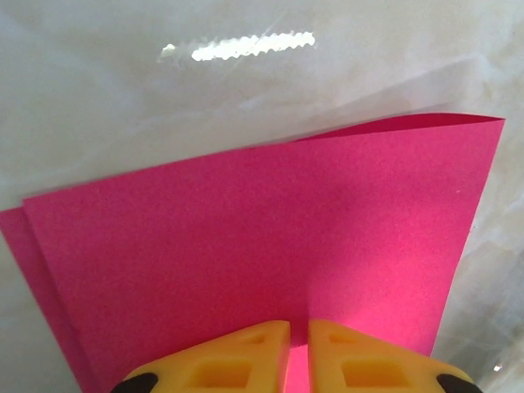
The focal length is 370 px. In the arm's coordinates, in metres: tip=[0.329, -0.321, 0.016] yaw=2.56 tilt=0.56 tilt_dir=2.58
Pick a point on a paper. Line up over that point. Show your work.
Paper: at (342, 225)
Spot straight below the gripper: (296, 335)
Offset right in the picture ~ 0.010 m
Offset up in the picture ~ 0.030 m
Picture right, in the arm's axes = (cos(yaw), sin(yaw)) = (cos(2.56), sin(2.56)) = (-0.836, 0.549)
Picture up, in the arm's axes = (-sin(yaw), cos(yaw)) = (-0.549, -0.836)
Move = offset right * picture right + offset up * picture up = 0.010 * (-0.836, 0.549) + 0.030 * (-0.549, -0.836) = (-0.025, -0.020) m
Goal = tip + move = (0.329, -0.321) + (-0.025, -0.020) = (0.304, -0.341) m
Length of the move = sqrt((-0.025)**2 + (-0.020)**2) = 0.032 m
Already lined up (within 0.02 m)? 0.032 >= 0.02, so no
